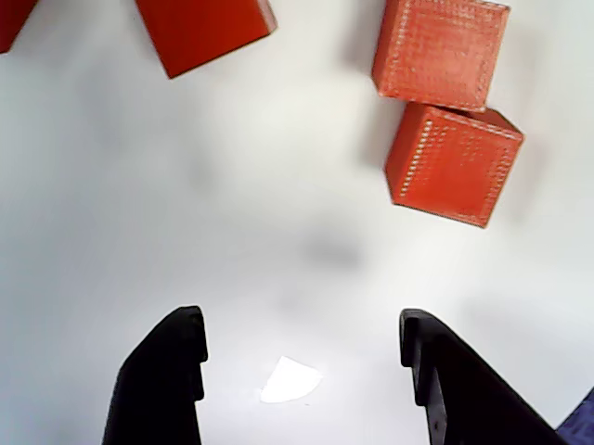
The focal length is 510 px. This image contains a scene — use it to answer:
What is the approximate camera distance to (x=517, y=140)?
10.2 cm

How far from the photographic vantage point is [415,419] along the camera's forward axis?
15.3 cm
